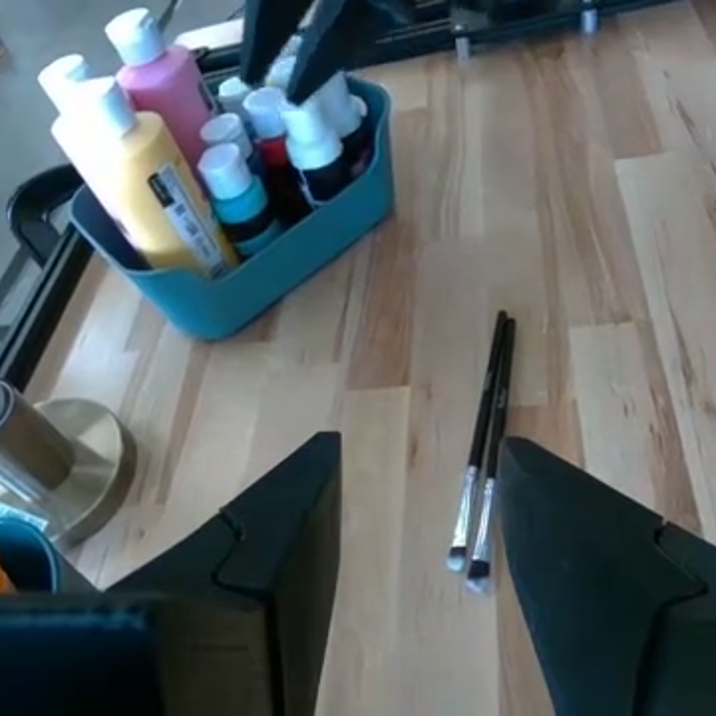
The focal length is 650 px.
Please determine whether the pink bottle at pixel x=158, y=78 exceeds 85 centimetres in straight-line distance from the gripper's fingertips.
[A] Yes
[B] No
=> [B]
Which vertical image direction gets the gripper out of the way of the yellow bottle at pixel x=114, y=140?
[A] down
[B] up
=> [A]
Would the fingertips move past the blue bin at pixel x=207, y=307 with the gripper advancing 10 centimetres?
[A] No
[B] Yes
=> [A]
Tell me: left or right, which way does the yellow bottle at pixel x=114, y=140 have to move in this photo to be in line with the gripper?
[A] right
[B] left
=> [A]
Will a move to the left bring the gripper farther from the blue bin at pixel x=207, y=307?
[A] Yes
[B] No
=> [B]
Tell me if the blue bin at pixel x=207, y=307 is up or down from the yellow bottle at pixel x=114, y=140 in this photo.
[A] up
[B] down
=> [B]
